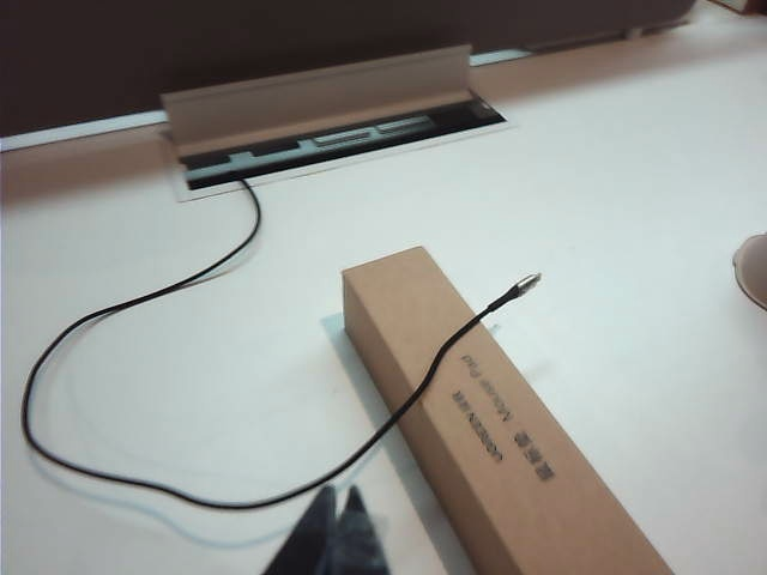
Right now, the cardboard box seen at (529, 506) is 20.5 cm from the gripper tips.
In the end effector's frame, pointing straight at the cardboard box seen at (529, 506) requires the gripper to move down.
